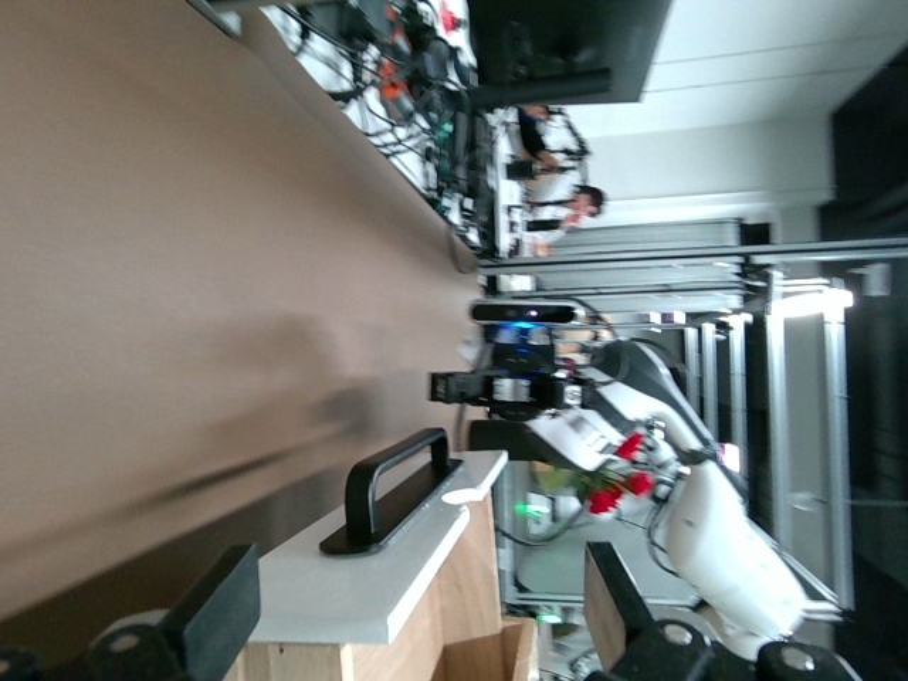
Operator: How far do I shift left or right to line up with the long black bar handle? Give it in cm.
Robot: Around 4.2 cm left.
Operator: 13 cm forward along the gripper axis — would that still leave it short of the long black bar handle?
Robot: Yes.
